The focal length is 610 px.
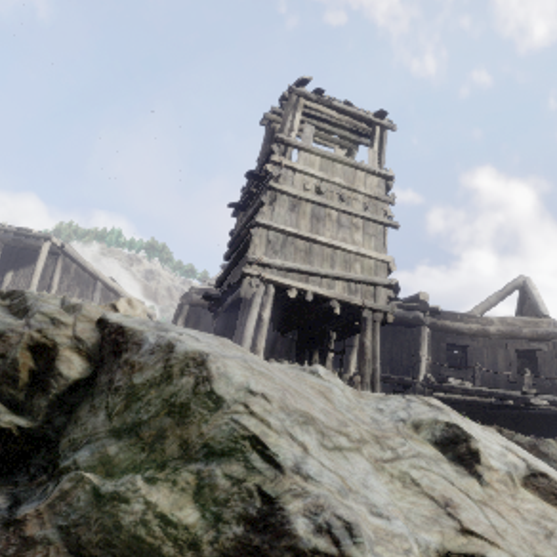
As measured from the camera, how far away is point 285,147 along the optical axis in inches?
613

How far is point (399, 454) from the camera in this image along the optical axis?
5.83 meters

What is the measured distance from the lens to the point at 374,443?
588 centimetres

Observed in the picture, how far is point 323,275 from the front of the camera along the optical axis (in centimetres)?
1455

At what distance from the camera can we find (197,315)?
25.0 metres

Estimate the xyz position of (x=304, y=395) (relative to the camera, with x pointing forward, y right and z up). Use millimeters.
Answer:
(5164, 223, -961)

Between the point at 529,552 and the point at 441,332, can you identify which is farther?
the point at 441,332

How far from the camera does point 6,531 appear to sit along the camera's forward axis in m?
4.07

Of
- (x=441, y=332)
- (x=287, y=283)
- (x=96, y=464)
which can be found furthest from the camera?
(x=441, y=332)

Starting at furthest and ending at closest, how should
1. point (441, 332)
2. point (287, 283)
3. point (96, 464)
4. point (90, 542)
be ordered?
point (441, 332) > point (287, 283) > point (96, 464) > point (90, 542)

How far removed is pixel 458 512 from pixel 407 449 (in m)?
0.80

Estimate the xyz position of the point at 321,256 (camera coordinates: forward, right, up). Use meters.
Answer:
(14.83, 1.07, 0.57)

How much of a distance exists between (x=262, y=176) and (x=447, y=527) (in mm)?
11344

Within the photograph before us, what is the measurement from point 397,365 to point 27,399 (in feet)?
61.5

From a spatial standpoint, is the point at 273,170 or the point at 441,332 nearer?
the point at 273,170

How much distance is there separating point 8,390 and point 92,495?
5.28ft

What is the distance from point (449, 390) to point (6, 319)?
54.1 feet

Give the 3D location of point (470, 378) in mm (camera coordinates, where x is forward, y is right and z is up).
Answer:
(21858, 6835, -3495)

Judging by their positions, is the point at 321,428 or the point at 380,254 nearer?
the point at 321,428

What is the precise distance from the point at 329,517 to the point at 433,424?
3.20 m

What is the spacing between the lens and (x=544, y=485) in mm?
6616

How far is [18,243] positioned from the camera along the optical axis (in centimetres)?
3147

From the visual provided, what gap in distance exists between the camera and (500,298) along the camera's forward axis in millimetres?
26155
